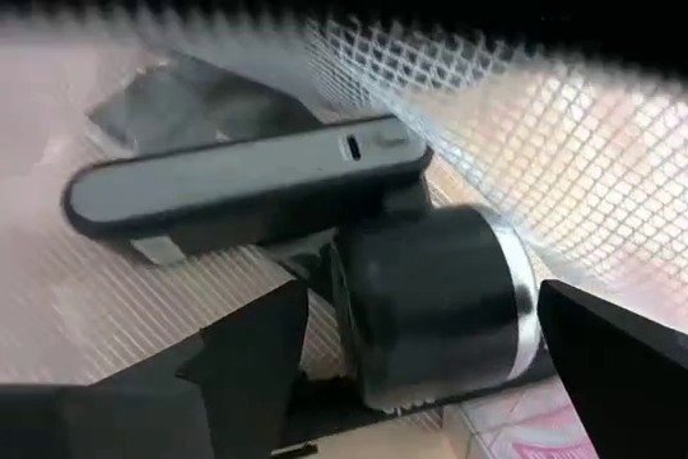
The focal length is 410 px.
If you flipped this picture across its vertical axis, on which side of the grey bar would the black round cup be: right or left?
left
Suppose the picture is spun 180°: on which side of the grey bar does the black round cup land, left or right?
left
